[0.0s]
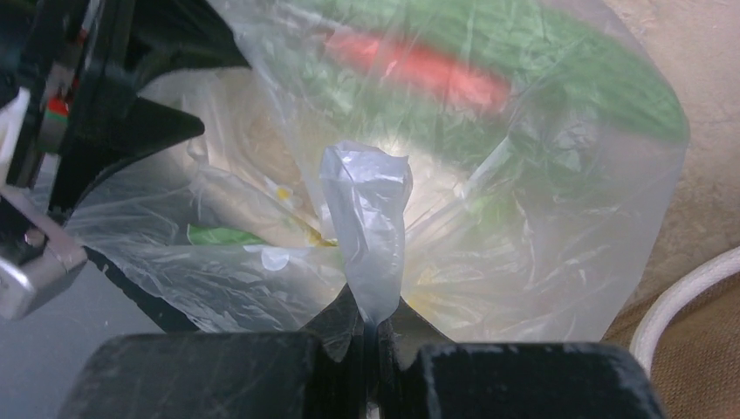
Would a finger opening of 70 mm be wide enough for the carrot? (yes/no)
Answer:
Yes
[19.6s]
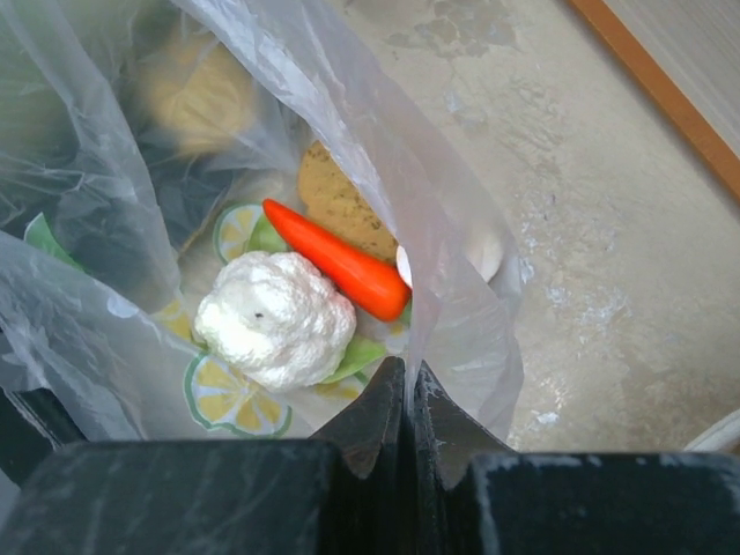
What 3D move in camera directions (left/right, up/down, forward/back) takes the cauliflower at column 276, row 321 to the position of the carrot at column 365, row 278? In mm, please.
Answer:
60 mm to the right, then 31 mm up, then 33 mm forward
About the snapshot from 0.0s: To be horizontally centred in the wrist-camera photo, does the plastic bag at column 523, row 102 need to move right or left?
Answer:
Left
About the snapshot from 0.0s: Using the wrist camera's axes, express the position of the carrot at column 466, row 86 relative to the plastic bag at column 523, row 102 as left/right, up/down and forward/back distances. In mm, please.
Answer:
44 mm to the left, then 14 mm up, then 4 mm forward
